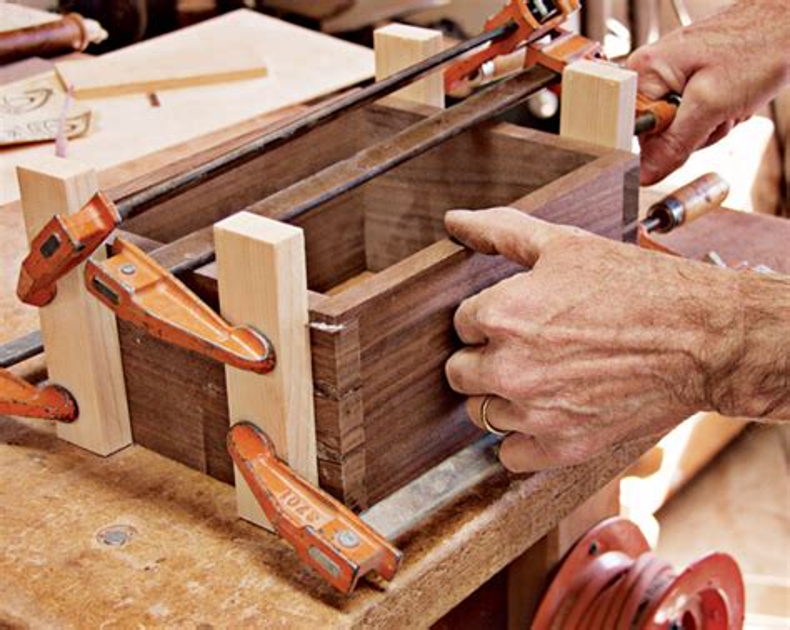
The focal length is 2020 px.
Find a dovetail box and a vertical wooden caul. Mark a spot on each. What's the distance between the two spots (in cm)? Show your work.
Dovetail box: at (370, 290), depth ≈ 115.5 cm
Vertical wooden caul: at (284, 322), depth ≈ 113.8 cm
Gap across the image ≈ 5.2 cm
Depth gap = 115.5 − 113.8 = 1.7 cm
Total distance = √(gap across the image² + depth gap²) = √(5.2² + 1.7²) = 5.5 cm
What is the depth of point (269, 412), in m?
1.172
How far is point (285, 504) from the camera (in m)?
1.155
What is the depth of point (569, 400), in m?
1.190
